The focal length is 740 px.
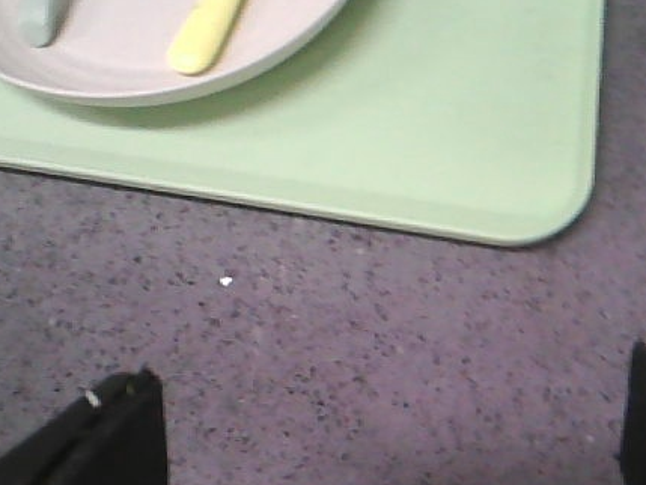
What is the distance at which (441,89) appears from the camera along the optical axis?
0.334 m

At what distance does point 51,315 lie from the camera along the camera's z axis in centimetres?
31.2

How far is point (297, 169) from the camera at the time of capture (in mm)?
325

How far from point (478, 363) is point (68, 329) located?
6.43 inches

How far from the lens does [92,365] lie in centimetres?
30.0

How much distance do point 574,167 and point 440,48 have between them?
88mm

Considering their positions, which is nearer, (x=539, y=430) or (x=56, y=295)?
(x=539, y=430)

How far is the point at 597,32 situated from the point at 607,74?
0.021 metres

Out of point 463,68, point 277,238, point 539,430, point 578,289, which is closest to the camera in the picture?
point 539,430

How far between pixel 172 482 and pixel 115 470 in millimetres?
186

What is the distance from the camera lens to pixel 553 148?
0.312 m

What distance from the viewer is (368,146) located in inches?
12.83

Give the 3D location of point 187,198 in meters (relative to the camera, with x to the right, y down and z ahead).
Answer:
(-0.059, -0.020, 0.329)

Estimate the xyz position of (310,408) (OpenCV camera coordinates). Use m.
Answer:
(-0.004, 0.062, 0.280)

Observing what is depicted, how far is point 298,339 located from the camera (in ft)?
0.960

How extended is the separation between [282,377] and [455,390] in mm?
66

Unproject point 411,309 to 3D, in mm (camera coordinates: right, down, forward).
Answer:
(35, 26, 292)

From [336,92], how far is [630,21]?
0.469 feet

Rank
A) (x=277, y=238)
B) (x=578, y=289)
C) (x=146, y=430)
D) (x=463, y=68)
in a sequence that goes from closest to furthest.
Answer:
(x=146, y=430) < (x=578, y=289) < (x=277, y=238) < (x=463, y=68)

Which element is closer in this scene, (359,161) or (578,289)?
(578,289)

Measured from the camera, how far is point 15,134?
1.158 ft

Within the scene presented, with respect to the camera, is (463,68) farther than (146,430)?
Yes

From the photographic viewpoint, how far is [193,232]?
0.321 metres
